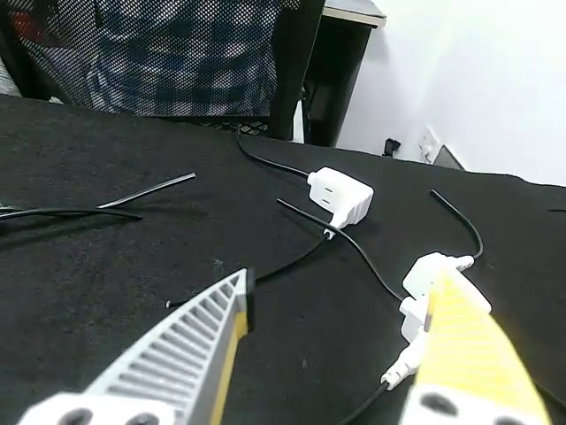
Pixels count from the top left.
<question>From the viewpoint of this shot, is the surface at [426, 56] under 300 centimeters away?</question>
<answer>yes</answer>
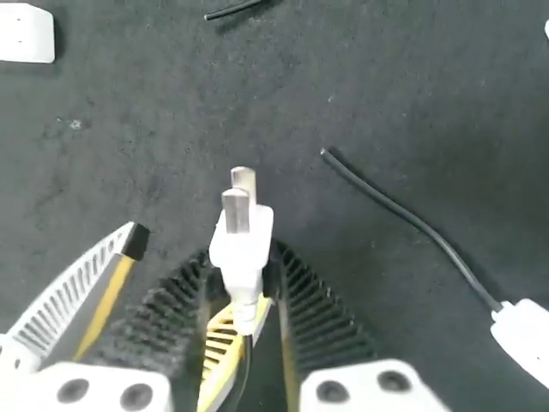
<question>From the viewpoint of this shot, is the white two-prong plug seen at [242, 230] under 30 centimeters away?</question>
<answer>yes</answer>
